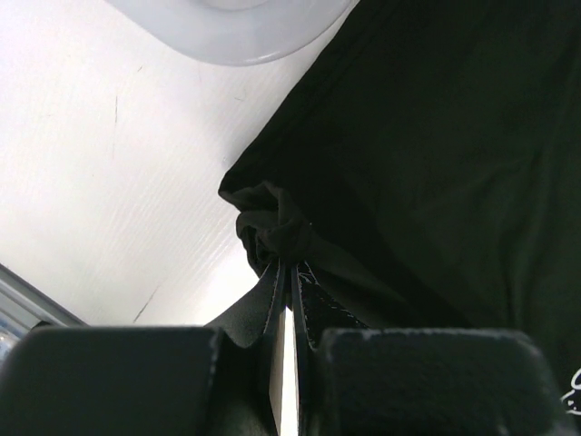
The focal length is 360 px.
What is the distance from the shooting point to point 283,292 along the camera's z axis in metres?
0.108

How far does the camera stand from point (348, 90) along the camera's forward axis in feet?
0.625

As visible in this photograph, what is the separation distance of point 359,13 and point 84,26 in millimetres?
161

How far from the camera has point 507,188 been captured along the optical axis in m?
0.192

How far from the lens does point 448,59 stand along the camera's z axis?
171 mm

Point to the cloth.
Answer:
[272,222]

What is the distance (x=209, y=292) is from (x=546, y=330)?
0.782ft

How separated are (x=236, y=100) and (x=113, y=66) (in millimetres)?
81

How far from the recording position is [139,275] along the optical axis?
0.983ft

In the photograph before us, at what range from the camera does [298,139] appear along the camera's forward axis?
210 millimetres

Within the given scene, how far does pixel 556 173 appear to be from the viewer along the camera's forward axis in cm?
18.1

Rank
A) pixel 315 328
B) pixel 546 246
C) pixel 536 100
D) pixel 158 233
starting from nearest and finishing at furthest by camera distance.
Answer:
pixel 315 328 < pixel 536 100 < pixel 546 246 < pixel 158 233

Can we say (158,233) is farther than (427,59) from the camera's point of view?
Yes

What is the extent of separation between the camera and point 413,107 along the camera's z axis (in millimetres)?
186

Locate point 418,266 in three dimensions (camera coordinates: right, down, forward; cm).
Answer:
(8.7, 2.5, 22.7)

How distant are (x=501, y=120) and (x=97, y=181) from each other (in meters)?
0.265

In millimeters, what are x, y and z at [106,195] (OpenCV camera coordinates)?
(-133, -25, 267)

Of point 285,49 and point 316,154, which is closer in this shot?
point 285,49
